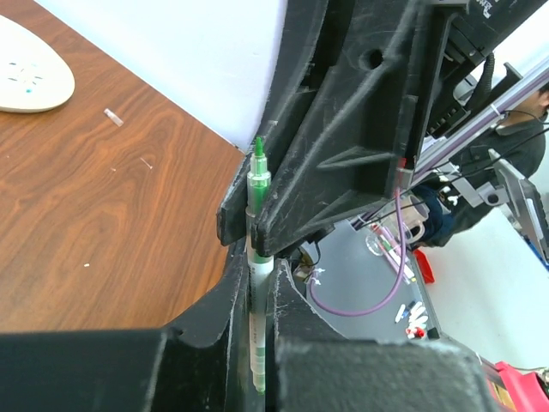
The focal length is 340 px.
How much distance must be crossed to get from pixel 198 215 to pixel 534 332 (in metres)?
2.37

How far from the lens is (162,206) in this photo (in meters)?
0.50

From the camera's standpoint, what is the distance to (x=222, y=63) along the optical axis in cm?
70.7

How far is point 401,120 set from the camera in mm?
136

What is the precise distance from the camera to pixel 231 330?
7.2 centimetres

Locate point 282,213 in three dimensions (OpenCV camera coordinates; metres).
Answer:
(0.001, 0.001, 0.109)

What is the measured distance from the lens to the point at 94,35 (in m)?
0.68

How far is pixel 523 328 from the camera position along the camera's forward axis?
6.822 feet

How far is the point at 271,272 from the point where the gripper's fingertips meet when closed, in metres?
0.03

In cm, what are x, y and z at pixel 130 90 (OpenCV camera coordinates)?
(-28.2, -22.3, 62.7)

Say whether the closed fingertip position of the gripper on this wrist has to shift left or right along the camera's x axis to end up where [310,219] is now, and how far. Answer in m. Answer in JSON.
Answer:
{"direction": "right", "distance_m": 0.019}

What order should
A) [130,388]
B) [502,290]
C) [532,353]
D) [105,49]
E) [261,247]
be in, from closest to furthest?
[130,388], [261,247], [105,49], [532,353], [502,290]

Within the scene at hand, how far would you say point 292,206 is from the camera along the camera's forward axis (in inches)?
4.41

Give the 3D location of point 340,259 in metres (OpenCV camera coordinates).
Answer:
(0.136, 0.113, 0.746)

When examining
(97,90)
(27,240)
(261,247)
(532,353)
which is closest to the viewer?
(261,247)

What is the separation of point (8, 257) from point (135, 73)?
509 mm

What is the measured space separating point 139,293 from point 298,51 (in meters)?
0.35

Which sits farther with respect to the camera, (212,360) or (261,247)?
(261,247)

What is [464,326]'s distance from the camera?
234.7 centimetres

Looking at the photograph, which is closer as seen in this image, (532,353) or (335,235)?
(335,235)

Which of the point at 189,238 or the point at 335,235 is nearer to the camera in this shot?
the point at 189,238

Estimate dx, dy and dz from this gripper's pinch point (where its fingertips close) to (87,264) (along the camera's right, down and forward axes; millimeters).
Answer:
(-206, 38, 221)

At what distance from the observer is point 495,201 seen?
2.655 ft

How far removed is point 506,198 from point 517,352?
179.3 cm

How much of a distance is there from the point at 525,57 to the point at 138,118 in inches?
29.86

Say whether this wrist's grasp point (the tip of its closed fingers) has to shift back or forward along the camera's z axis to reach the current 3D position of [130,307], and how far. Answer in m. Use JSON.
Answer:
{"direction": "forward", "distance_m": 0.223}

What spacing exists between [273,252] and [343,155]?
4.8cm
